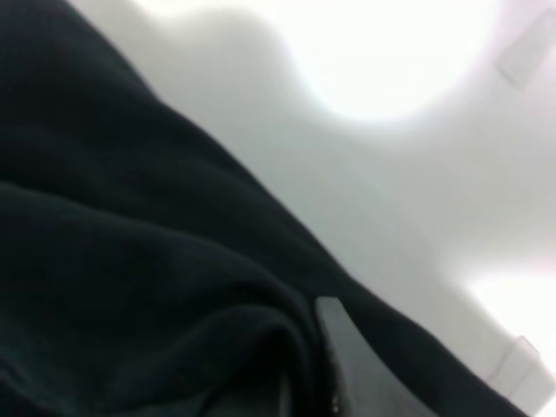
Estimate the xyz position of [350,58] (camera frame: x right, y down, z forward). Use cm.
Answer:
(2.8, -5.5, 19.9)

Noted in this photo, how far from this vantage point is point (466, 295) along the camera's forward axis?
196 millimetres

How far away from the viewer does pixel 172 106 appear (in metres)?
0.200

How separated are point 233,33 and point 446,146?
90mm

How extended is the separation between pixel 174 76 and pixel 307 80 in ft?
0.165

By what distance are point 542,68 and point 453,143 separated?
0.142 ft

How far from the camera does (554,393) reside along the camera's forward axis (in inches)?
7.70

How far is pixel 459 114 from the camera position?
0.647 feet

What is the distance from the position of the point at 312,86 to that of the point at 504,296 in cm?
10.5

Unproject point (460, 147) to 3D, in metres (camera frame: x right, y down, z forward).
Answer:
(0.068, -0.022, 0.197)

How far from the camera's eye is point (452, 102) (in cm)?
19.7

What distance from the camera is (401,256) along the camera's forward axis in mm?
197

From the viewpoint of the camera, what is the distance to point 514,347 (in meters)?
0.196

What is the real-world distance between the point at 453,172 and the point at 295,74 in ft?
0.227

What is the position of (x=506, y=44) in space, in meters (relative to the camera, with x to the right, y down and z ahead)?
(0.085, -0.060, 0.198)

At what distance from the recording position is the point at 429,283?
0.196 meters

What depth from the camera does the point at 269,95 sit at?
0.653 ft
